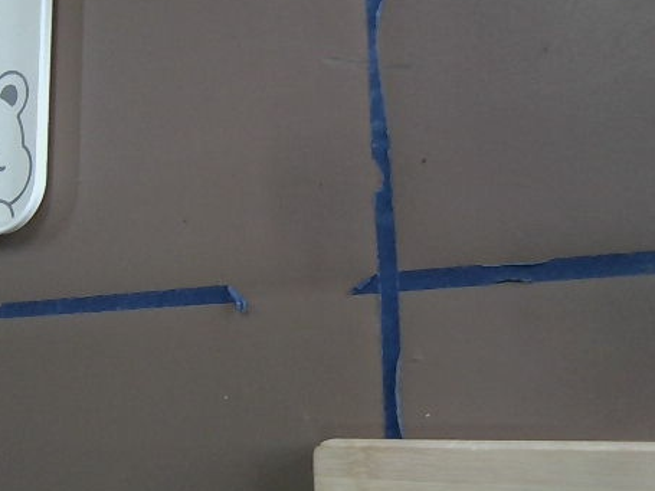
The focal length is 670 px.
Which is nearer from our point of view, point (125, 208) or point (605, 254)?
point (605, 254)

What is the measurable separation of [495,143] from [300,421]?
0.168m

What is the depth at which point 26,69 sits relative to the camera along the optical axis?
1.428 ft

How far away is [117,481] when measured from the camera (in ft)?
1.235

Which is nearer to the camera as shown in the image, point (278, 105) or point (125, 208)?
point (278, 105)

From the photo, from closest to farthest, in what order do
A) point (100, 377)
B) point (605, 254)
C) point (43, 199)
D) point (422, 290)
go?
point (605, 254) < point (422, 290) < point (100, 377) < point (43, 199)

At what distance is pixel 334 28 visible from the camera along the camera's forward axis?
0.354 metres

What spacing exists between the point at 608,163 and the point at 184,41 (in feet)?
0.801

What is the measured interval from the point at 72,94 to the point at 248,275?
17.5 centimetres

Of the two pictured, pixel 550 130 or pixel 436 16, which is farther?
pixel 436 16

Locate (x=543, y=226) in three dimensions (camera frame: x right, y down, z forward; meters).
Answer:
(0.098, -0.009, 0.304)

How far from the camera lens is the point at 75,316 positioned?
0.401 m

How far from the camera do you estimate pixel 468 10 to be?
0.327 meters

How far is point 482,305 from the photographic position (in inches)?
12.23

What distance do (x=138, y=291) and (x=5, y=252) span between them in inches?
4.36

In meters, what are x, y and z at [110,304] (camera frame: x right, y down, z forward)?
(-0.129, 0.035, 0.392)

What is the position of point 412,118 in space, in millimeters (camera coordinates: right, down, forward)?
(42, -63, 333)

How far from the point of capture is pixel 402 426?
31.8 centimetres

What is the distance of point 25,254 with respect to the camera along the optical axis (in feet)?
1.382

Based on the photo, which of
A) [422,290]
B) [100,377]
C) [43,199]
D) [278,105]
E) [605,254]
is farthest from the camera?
[43,199]

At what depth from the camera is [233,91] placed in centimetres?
37.5

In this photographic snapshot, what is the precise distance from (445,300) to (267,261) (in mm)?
98

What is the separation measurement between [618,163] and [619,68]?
0.043 meters
